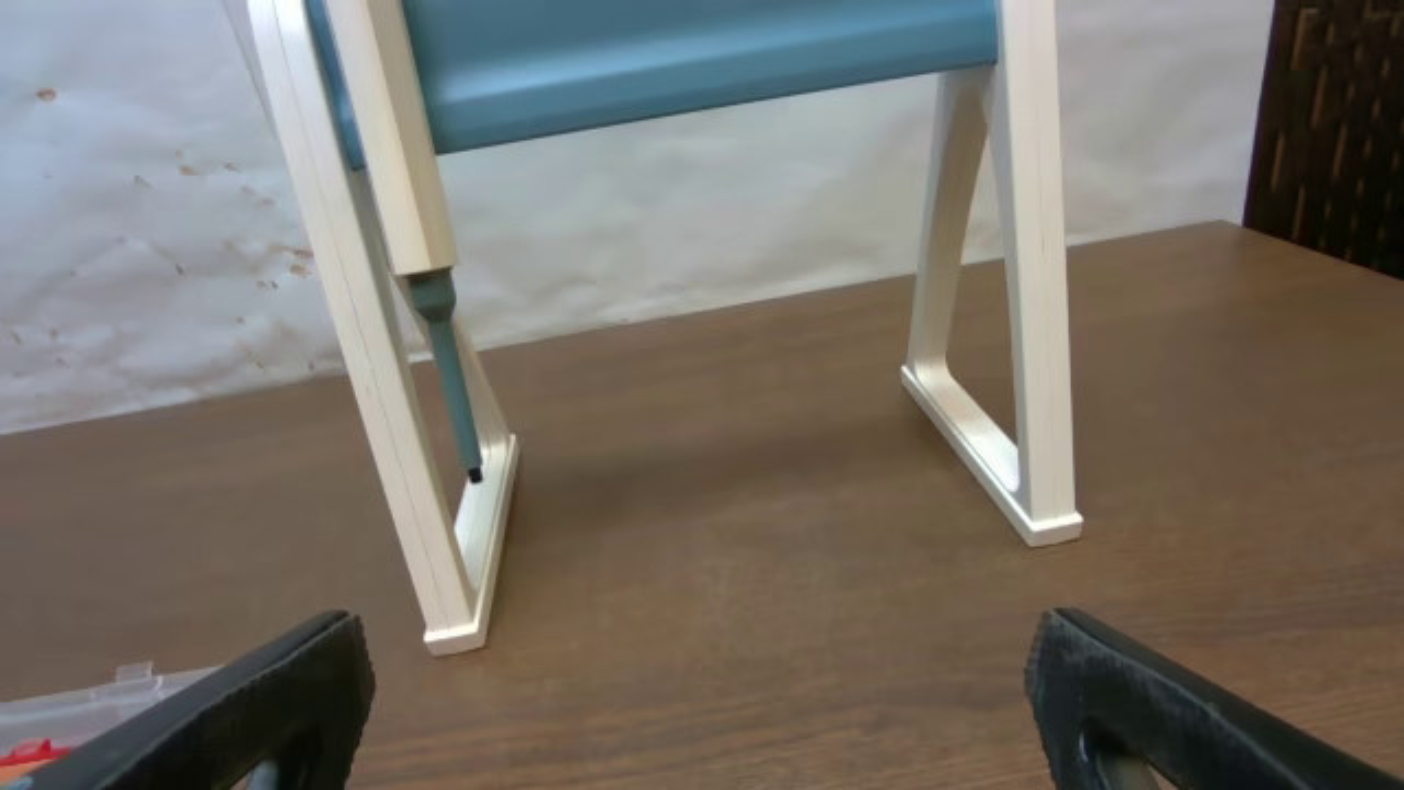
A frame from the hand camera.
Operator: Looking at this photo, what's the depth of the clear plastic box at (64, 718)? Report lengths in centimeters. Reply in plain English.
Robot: Estimated at 32.8 cm.
